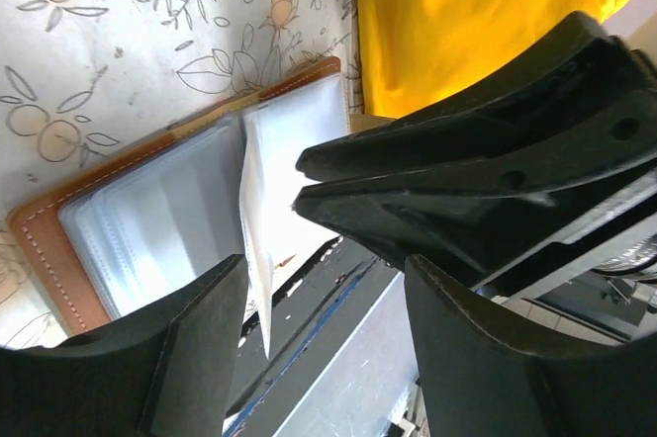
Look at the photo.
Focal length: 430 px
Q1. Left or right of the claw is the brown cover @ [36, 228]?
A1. Left, judging by the image.

